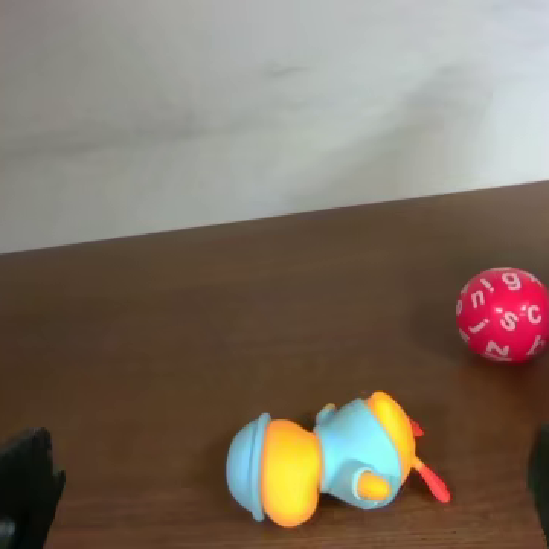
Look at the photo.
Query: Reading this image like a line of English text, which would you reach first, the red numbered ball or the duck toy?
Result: The duck toy.
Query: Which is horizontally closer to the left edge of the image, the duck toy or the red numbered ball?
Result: The duck toy.
